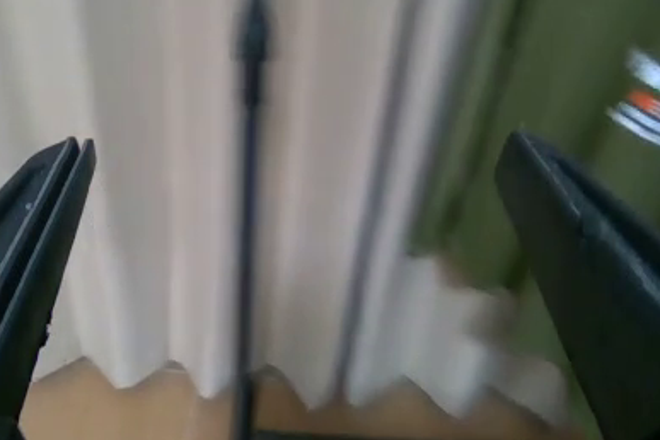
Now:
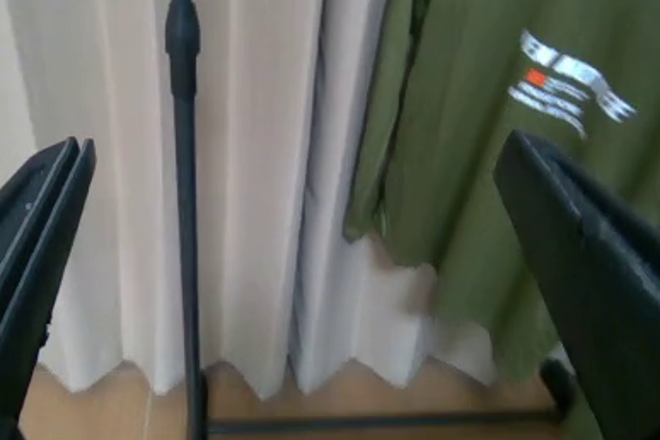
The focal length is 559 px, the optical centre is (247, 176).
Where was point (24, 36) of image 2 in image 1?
[93, 31]
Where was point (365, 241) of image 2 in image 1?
[433, 257]
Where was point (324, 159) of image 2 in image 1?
[394, 172]
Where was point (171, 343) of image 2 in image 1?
[220, 346]
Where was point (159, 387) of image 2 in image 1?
[205, 391]
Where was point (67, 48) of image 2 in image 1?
[135, 44]
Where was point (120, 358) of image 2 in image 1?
[167, 359]
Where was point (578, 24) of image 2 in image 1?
out of view
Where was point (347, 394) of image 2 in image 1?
[397, 414]
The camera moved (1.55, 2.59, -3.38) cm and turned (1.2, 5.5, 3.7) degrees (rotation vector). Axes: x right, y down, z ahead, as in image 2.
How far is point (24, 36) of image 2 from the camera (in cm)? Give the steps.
Match in image 1: (93, 31)
Lens distortion: small
With the camera's turn undone = (93, 31) rotated by (-1.2, -5.5, -3.7) degrees = (25, 51)
Parallax in y = 51 − 36 = 15 px
Pixels from centre = 51 − 176 = -125 px
Depth = (focal length × move down − pixels from centre × move ahead) ÷ parallax = (559 × 2.59 − (-125) × (-3.38)) ÷ 15 = (1447.81 − 422.5) ÷ 15 = 1025.31 ÷ 15 = 68.4 cm
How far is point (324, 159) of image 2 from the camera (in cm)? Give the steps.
Match in image 1: (394, 172)
Lens distortion: small
With the camera's turn undone = (394, 172) rotated by (-1.2, -5.5, -3.7) degrees = (338, 176)
Parallax in y = 176 − 159 = 17 px
Pixels from centre = 176 − 176 = 0 px
Depth = (focal length × move down − pixels from centre × move ahead) ÷ parallax = (559 × 2.59 − 0 × (-3.38)) ÷ 17 = (1447.81 − 0) ÷ 17 = 1447.81 ÷ 17 = 85.2 cm
